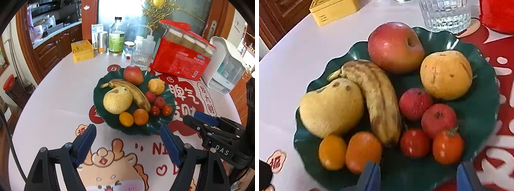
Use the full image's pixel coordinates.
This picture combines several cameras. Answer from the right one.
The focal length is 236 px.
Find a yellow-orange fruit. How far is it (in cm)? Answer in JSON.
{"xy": [446, 74], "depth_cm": 22.7}
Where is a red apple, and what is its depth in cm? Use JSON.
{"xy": [394, 47], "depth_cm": 26.3}
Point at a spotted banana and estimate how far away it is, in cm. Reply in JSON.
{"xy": [379, 99], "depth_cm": 23.8}
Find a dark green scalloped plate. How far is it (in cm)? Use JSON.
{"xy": [487, 80], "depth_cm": 24.5}
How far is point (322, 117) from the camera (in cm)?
22.5
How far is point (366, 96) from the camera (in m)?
0.251
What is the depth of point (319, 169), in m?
0.223
